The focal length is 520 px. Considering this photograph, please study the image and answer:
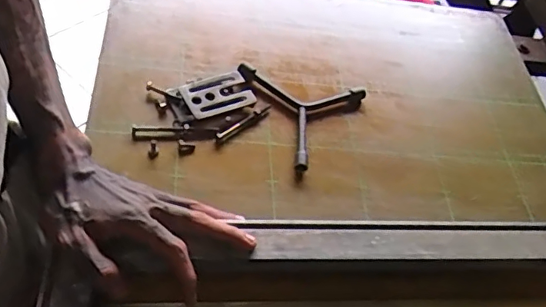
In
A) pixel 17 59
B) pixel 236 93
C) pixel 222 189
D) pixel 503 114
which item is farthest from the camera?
pixel 503 114

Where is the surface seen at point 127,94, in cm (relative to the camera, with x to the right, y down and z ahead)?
(-16.6, -6.8, 59.5)

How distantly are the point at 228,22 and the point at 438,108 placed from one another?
0.985 ft

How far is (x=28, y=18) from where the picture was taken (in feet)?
1.440

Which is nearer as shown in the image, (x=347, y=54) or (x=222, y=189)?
(x=222, y=189)

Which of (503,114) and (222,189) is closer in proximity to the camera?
(222,189)

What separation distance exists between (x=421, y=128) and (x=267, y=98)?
19.8cm

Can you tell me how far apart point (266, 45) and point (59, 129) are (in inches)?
12.45

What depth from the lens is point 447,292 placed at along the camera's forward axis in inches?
19.29

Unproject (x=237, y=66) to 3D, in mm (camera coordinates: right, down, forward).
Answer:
(-44, -107, 638)

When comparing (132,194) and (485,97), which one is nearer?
(132,194)

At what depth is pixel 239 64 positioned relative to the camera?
652 millimetres

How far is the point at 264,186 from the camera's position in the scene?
559mm

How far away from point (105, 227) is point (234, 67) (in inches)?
10.74

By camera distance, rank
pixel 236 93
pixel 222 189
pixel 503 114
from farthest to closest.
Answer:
pixel 503 114, pixel 236 93, pixel 222 189

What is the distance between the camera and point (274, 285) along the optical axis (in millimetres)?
470

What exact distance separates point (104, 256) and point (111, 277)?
0.76 inches

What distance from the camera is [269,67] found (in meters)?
0.663

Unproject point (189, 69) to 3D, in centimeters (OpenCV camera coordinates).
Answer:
(-10.0, -10.1, 62.6)

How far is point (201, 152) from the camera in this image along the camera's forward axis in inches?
22.28

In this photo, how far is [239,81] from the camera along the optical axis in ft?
2.056

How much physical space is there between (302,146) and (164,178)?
0.510ft

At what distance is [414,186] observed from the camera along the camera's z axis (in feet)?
1.964
